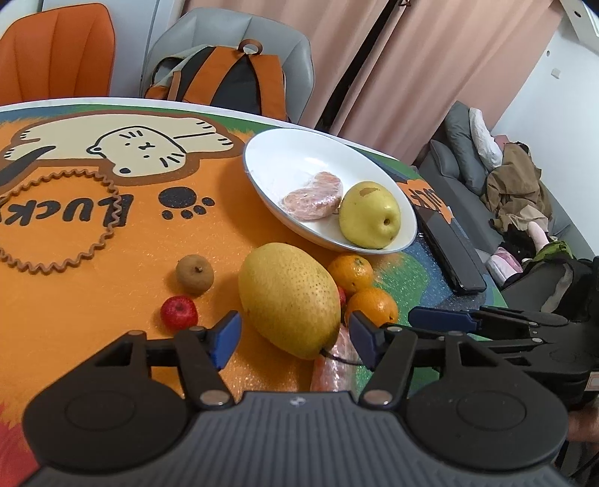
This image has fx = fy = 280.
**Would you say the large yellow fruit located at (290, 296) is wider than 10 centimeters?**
nope

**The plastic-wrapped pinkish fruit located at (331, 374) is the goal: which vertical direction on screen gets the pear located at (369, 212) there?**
down

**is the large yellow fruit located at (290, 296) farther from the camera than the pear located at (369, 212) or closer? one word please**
closer

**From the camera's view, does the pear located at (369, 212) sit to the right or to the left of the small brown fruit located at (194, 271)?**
right

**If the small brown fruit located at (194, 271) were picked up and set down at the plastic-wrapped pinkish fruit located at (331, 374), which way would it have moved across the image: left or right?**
right

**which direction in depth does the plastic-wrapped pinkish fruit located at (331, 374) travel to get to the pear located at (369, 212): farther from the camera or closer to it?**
farther

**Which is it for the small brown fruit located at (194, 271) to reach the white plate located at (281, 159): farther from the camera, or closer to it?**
farther

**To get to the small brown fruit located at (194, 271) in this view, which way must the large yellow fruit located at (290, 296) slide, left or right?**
left

